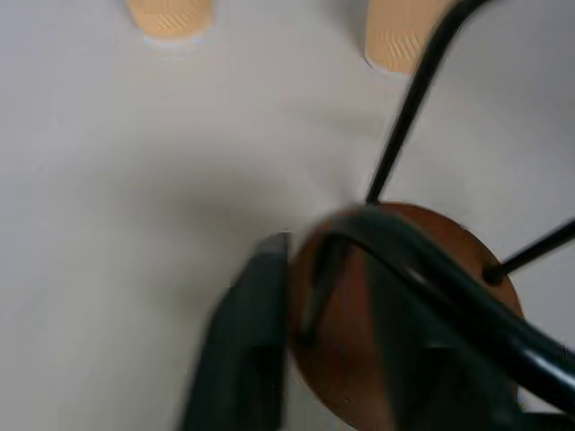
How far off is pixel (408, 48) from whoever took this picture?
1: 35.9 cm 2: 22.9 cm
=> 2
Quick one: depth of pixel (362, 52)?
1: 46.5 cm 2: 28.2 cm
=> 2
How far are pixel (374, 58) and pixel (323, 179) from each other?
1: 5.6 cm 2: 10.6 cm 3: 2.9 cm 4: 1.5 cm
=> 2
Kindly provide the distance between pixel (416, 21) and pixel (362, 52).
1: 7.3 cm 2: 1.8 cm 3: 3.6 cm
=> 1
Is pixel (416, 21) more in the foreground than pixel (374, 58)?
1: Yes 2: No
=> 1
